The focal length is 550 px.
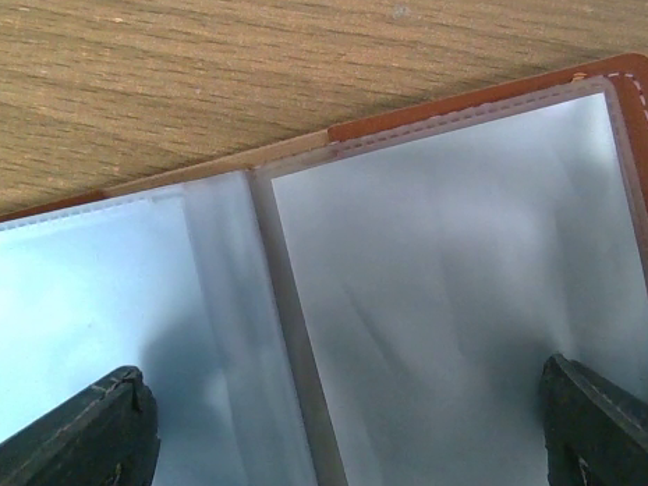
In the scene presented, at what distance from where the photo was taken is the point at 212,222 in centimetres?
9.7

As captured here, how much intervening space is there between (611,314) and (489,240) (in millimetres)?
25

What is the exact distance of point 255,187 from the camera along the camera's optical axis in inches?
3.89

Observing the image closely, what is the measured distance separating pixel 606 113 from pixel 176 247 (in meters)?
0.081

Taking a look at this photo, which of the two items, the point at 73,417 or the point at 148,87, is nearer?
the point at 73,417

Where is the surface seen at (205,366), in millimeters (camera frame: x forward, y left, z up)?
(98, 21, -22)

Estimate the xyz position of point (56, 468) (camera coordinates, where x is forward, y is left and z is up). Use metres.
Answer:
(0.068, 0.032, -0.027)

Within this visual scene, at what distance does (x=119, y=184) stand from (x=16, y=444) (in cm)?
5.3

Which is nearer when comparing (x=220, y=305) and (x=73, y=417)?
(x=73, y=417)

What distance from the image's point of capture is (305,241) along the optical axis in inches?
3.85

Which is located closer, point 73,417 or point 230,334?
point 73,417

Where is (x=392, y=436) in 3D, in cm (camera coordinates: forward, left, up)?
(9.8, -1.2, -3.4)

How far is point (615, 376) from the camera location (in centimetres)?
9.5

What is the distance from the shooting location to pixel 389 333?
0.097 m

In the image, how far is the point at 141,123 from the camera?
10.7cm

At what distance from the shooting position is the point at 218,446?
0.322 feet

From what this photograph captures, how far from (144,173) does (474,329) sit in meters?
0.069

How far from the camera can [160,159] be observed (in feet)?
0.349

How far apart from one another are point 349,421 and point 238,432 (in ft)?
0.063

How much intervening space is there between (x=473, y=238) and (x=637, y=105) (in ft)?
0.128

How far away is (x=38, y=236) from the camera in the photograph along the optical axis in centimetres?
10.0
